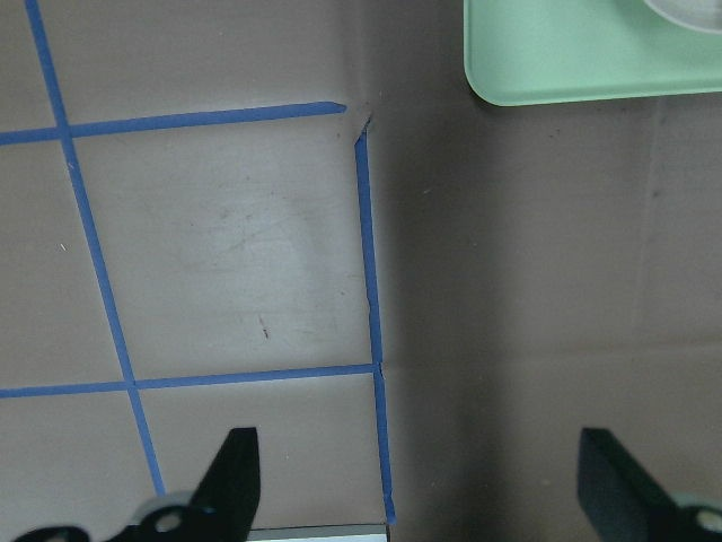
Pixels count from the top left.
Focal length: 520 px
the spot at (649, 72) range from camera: 41cm
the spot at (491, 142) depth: 43cm
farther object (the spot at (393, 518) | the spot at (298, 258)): the spot at (393, 518)
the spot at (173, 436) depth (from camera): 53cm
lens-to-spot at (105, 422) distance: 52cm
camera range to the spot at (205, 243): 46cm
